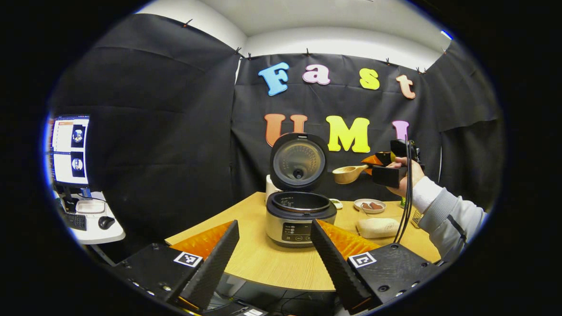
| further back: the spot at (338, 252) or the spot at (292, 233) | the spot at (292, 233) |
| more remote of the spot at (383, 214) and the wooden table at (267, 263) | the spot at (383, 214) |
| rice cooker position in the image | (301, 218) |
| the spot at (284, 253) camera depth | 14.0 inches |
